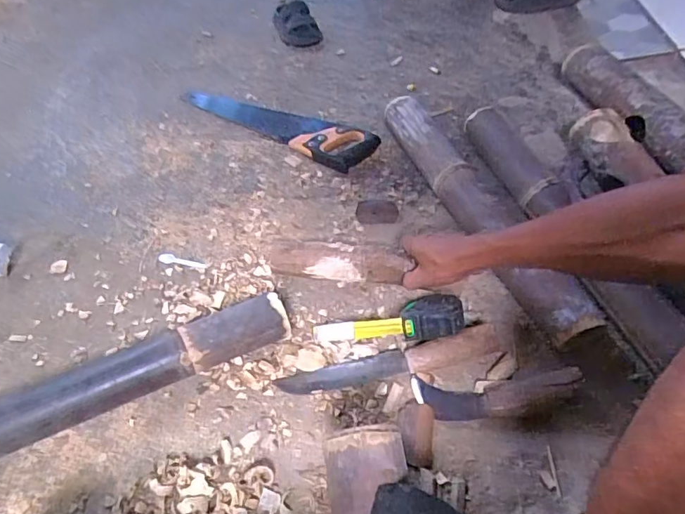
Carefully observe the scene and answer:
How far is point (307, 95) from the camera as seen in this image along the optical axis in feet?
3.38

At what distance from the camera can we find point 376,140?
927mm

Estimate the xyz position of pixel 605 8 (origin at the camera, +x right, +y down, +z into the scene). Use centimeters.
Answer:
(59.1, -56.6, 115.5)

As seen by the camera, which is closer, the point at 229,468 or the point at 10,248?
the point at 229,468

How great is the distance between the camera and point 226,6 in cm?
125.3

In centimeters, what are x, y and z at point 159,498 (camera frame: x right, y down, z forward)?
(-21.0, 27.7, 53.8)

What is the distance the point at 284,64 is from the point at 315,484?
2.982ft

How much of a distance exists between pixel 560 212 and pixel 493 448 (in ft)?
0.96

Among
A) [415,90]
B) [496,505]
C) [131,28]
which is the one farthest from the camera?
[131,28]

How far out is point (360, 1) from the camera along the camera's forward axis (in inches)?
49.67

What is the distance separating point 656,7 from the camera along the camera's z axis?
1.06 meters

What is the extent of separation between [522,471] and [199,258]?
543 mm

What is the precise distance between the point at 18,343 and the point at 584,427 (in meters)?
0.77

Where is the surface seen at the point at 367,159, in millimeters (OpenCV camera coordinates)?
(45, -182, 916)

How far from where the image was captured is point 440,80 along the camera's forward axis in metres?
1.05

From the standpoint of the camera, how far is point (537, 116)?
3.187ft

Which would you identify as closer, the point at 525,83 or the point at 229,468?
the point at 229,468

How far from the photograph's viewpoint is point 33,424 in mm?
542

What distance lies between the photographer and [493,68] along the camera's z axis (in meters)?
1.09

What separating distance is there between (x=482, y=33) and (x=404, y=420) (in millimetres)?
931

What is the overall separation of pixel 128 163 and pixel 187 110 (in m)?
0.17

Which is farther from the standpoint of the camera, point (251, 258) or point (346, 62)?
point (346, 62)

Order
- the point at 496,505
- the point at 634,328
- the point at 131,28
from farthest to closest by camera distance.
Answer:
the point at 131,28
the point at 634,328
the point at 496,505
